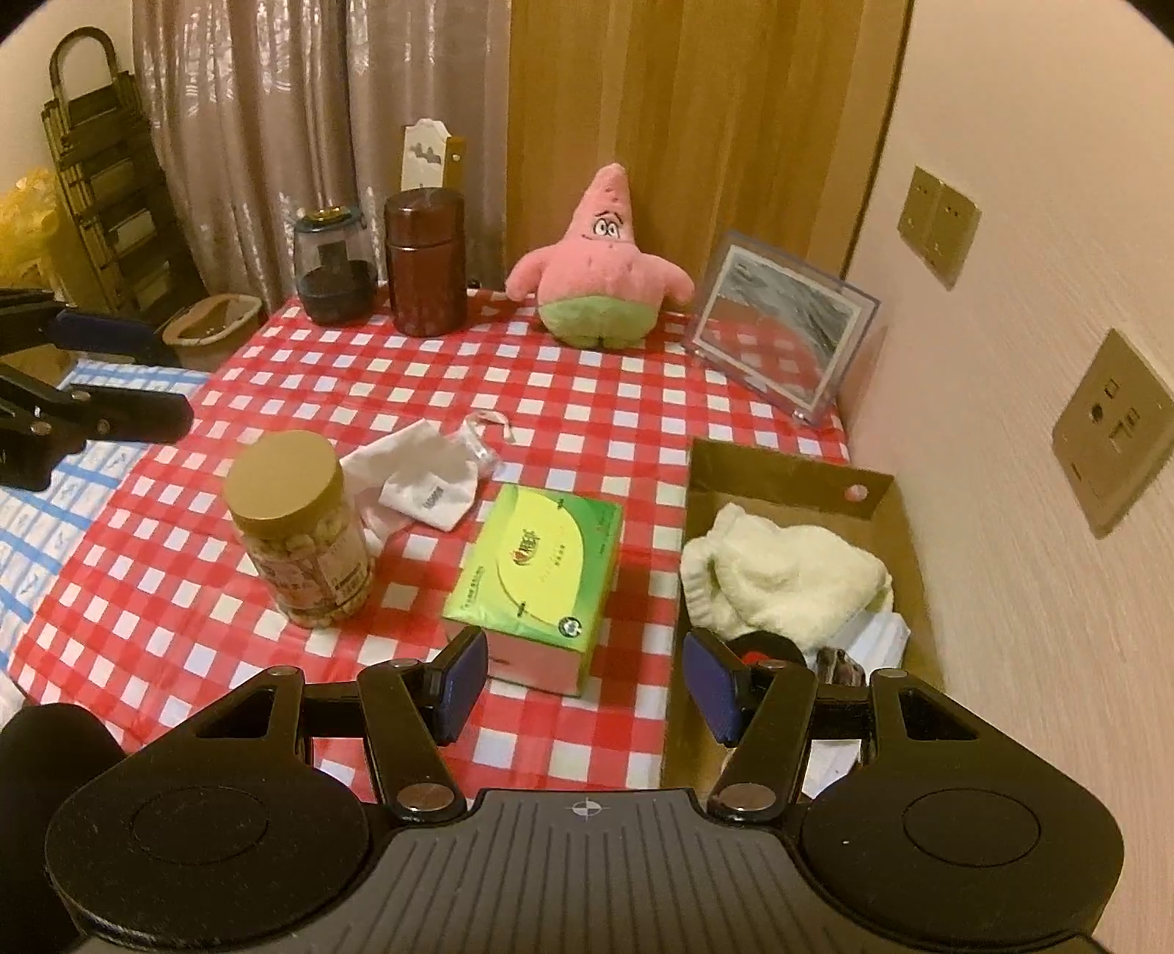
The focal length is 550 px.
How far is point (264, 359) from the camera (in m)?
0.660
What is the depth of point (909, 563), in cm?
42.0
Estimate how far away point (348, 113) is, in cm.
129.0
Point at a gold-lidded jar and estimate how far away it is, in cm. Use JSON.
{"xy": [297, 529], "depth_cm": 33.5}
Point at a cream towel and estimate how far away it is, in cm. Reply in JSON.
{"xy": [785, 580], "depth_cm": 40.1}
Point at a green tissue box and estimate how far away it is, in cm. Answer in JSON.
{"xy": [539, 566], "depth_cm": 36.1}
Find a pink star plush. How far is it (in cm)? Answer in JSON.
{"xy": [602, 265], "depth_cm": 61.1}
